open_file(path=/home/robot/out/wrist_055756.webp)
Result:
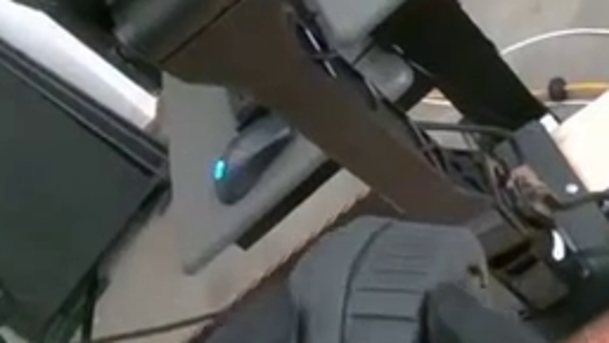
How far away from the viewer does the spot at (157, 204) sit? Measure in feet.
10.5 feet

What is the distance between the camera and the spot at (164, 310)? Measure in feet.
8.8 feet

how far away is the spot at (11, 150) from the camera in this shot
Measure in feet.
9.7 feet

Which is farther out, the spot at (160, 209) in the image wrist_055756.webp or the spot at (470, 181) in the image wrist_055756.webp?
The spot at (160, 209) in the image wrist_055756.webp

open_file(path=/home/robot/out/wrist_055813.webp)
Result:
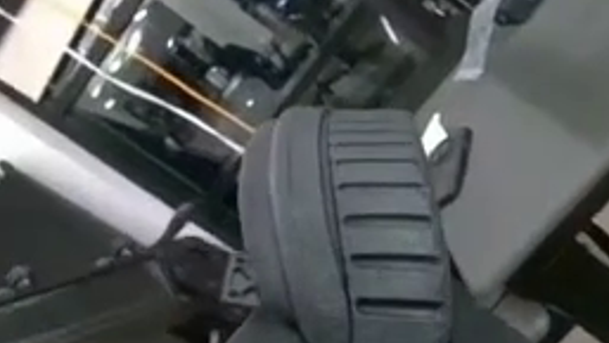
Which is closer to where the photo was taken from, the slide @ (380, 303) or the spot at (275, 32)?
The slide @ (380, 303)

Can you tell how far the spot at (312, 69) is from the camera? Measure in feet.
11.8 feet

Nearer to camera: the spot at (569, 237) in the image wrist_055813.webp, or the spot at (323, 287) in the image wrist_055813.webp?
The spot at (323, 287) in the image wrist_055813.webp

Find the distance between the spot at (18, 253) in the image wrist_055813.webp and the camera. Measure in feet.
11.0 feet

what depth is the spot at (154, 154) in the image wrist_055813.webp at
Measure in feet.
11.8 feet

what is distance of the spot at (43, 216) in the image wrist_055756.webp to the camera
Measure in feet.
9.8 feet

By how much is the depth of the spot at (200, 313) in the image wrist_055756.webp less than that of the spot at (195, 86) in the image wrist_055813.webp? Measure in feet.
3.5 feet

